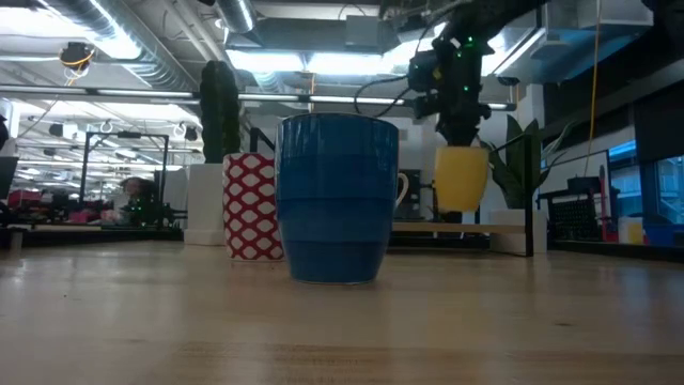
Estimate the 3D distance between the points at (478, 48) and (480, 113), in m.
0.139
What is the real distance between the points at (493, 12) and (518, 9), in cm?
4.1
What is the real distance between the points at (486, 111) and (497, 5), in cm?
18.8
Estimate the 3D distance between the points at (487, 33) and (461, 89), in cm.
11.2
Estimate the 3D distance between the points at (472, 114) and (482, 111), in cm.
1.5
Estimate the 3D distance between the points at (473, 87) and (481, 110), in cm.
8.9
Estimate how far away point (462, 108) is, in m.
0.535
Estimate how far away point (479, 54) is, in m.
0.601
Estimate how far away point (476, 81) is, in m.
0.602
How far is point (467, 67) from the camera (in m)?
0.597
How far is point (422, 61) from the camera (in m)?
0.653
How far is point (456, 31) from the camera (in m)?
0.599
